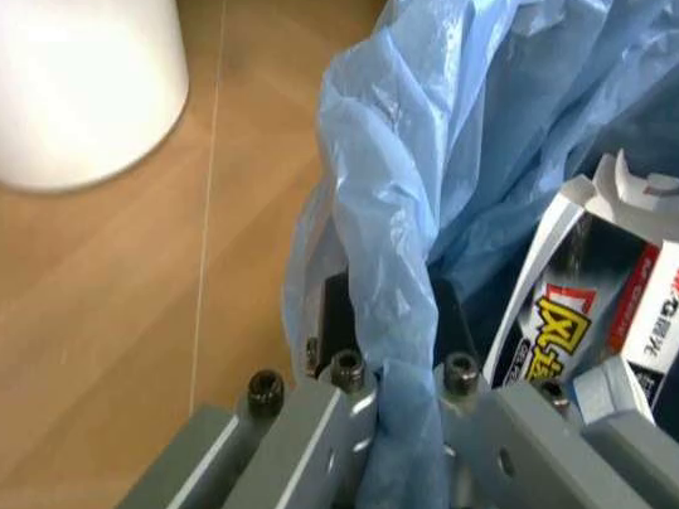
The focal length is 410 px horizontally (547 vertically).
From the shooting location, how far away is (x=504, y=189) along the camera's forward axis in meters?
0.191

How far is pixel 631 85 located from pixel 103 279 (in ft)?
1.897

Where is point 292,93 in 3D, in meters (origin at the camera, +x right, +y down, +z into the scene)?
(-0.082, -0.213, 0.731)

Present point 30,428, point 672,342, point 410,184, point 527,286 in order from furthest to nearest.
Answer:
point 30,428 > point 527,286 > point 672,342 > point 410,184

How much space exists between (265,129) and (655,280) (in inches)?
23.97

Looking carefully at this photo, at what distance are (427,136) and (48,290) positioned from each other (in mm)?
584

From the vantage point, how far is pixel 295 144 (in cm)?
67.2

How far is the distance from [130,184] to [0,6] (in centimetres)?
21.5

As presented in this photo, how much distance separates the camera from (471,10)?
112 millimetres

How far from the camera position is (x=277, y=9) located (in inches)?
33.76

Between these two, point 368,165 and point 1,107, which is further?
point 1,107

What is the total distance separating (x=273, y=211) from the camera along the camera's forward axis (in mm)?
606

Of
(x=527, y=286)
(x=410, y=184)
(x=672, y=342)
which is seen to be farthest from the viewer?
(x=527, y=286)

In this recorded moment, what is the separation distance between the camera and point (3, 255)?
556mm

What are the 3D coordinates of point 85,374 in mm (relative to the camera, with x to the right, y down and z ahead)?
(-299, 106, 482)

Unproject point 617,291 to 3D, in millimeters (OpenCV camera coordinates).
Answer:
(119, 12, 170)

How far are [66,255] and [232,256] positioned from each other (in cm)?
22.3

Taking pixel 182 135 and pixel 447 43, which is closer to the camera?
pixel 447 43

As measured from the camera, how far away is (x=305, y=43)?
31.62 inches

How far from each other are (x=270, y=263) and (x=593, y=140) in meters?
0.438

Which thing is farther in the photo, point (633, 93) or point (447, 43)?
point (633, 93)

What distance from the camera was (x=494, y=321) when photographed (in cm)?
20.6

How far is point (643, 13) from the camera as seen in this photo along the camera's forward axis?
0.485ft
